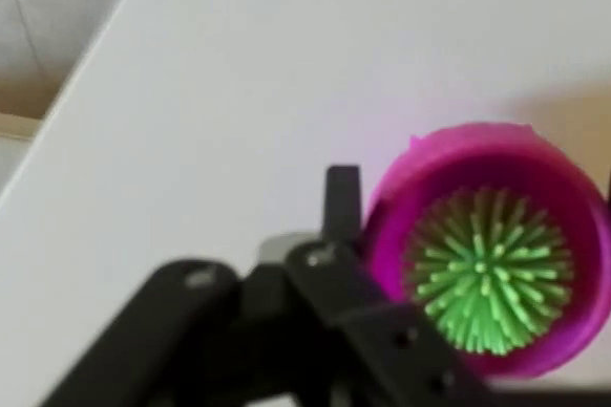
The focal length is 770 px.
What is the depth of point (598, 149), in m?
0.202
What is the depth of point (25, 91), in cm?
100.4
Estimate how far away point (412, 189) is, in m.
0.165
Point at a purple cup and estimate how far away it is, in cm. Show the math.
Pixel: (478, 150)
Edge pixels: (396, 157), (599, 329)
Size in the image = √((599 − 396)² + (329 − 157)²) = 266 px
Real size ≈ 5.7 cm
Depth = focal length × real size / size in the image = 770 × 5.7 / 266 = 16.5 cm
